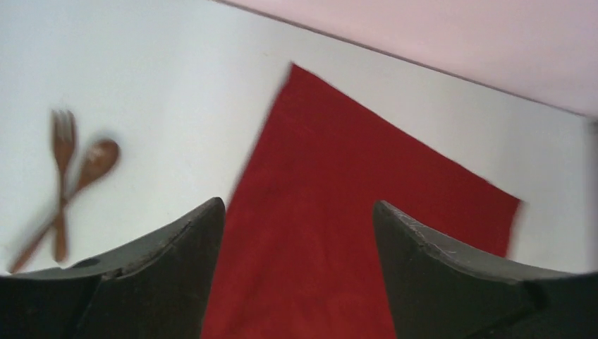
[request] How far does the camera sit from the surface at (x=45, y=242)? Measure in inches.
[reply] It's about 12.7 in away.
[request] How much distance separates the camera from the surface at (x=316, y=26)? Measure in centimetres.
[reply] Approximately 44.4 cm.
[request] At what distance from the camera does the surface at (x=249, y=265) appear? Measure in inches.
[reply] Roughly 15.3 in from the viewpoint.
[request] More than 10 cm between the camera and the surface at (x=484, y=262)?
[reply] no
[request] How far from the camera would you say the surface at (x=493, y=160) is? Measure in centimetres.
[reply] Close to 53.9 cm.
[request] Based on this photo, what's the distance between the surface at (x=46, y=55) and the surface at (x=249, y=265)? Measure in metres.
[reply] Roughly 0.340 m in a straight line.
